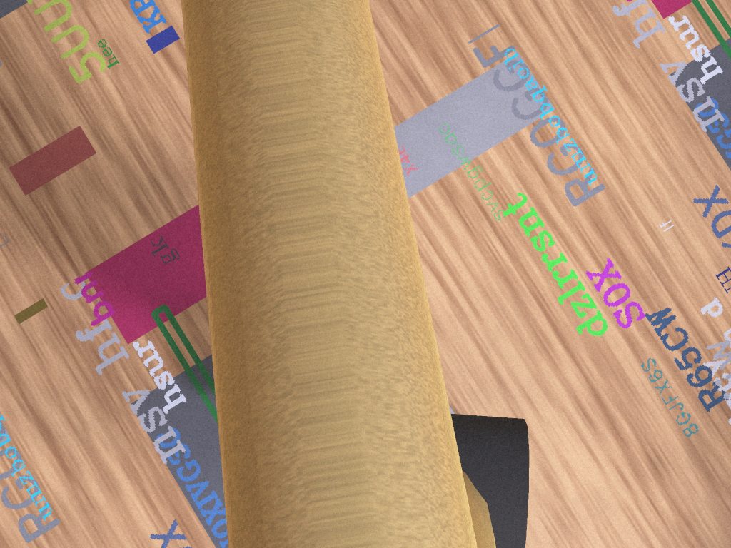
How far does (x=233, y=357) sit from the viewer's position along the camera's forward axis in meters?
0.364

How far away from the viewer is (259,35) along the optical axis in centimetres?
41.7

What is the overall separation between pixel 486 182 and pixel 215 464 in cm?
17.2

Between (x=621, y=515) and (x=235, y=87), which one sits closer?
(x=235, y=87)

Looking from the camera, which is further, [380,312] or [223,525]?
[223,525]

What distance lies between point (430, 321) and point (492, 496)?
7.30 inches

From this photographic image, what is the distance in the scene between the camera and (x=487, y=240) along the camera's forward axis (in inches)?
30.26

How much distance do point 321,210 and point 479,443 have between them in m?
0.205

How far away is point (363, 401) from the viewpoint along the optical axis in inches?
13.51

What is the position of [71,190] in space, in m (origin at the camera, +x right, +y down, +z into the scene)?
(-0.130, -0.037, 0.771)

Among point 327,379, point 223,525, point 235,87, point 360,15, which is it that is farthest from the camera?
point 223,525

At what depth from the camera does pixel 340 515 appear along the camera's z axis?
32.5cm

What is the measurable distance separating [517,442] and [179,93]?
28.4cm

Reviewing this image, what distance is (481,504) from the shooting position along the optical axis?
1.786 ft

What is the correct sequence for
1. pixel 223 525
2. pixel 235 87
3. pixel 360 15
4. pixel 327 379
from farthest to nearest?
pixel 223 525
pixel 360 15
pixel 235 87
pixel 327 379

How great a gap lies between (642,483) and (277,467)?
0.441 metres

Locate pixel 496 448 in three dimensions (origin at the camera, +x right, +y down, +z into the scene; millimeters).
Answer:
(42, 57, 563)

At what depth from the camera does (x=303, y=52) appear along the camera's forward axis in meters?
0.412

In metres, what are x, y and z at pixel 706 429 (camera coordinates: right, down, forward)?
(0.148, 0.068, 0.757)

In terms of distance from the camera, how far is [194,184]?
772 millimetres

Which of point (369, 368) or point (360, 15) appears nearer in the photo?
point (369, 368)

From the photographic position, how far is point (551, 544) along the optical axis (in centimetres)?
75.0

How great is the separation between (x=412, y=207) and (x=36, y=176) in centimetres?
16.8
